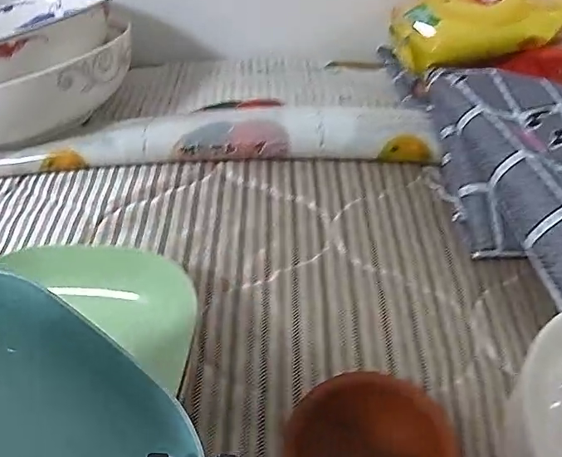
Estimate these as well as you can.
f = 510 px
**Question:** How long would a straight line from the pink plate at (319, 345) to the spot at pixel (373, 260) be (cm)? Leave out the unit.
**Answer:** can't see any pink plate

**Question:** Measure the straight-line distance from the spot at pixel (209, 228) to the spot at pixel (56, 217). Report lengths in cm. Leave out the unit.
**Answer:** 10.8

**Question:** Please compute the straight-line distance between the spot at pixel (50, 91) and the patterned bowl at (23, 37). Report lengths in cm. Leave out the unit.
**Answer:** 4.7

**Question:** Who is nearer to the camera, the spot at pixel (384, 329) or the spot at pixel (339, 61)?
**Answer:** spot at pixel (384, 329)

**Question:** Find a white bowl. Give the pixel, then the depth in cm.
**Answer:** (23, 104), 32.7 centimeters

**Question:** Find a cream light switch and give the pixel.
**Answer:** not in the image

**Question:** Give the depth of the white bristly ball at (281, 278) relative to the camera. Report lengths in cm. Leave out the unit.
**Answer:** no white bristly ball in view

